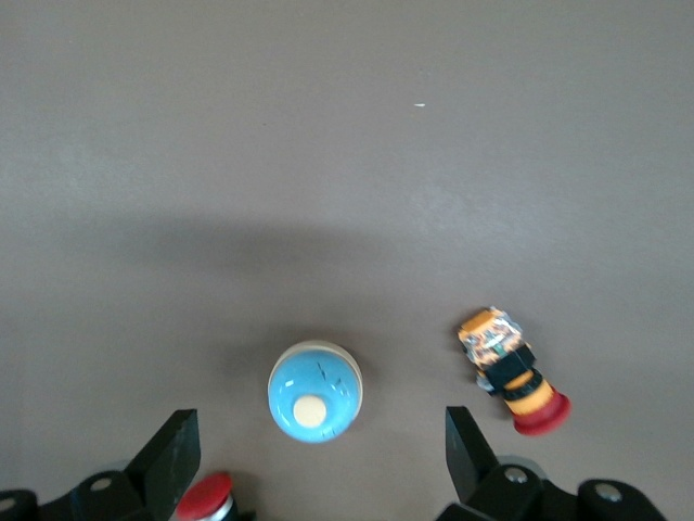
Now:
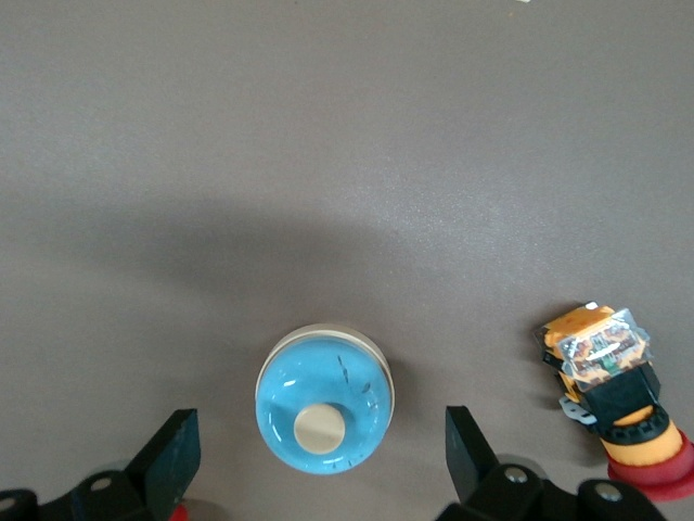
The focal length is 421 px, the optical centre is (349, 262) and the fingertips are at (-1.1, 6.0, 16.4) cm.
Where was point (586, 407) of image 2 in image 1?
[486, 379]
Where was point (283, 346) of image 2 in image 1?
[285, 357]
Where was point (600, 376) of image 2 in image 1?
[492, 358]
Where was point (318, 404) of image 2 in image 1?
[307, 395]
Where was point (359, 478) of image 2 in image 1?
[346, 445]
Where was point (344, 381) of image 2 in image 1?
[323, 378]
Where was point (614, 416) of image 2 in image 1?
[502, 383]
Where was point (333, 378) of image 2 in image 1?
[316, 377]
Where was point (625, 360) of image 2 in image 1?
[507, 346]
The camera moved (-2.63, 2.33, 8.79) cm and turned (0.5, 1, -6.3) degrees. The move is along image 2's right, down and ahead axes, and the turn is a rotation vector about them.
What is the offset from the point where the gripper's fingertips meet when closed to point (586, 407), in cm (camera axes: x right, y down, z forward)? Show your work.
Same point in image 1: (486, 379)
Lens distortion: small
With the camera's turn undone = (486, 379) rotated by (-0.5, -1, 6.3) degrees = (464, 396)
Parallax in x = 464 - 586 = -122 px
Pixels from centre = 464 - 349 = 115 px
Depth = (focal length · move right - pixels from centre · move ahead) / parallax = (421 · (-2.63) - 115 · 8.79) / (-122) = (-1107.23 - 1010.85) / (-122) = -2118.08 / (-122) = 17.4 cm
Right of the camera = (x - centre x) · depth / focal length = (586 - 349) · 17.4 / 421 = 9.8 cm
Down from the camera = (y - centre y) · depth / focal length = (407 - 262) · 17.4 / 421 = 6.0 cm
From the fingertips = (right, down, depth) - fingertips = (9.8, 6.0, 17.4) - (-1.1, 6.0, 16.4) = (10.9, 0.0, 1.0) cm
Would the fingertips close on that exact spot? no
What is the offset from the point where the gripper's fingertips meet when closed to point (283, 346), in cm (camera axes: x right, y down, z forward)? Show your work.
Same point in image 1: (285, 357)
Lens distortion: small, but there's too little parallax to triangulate reliably
Estimated depth ≈ 18.8 cm
Right of the camera = (x - centre x) · depth / focal length = (283 - 349) · 18.8 / 421 = -2.9 cm
Down from the camera = (y - centre y) · depth / focal length = (346 - 262) · 18.8 / 421 = 3.8 cm
From the fingertips = (right, down, depth) - fingertips = (-2.9, 3.8, 18.8) - (-1.1, 6.0, 16.4) = (-1.8, -2.2, 2.4) cm
Would the fingertips close on that exact spot? no
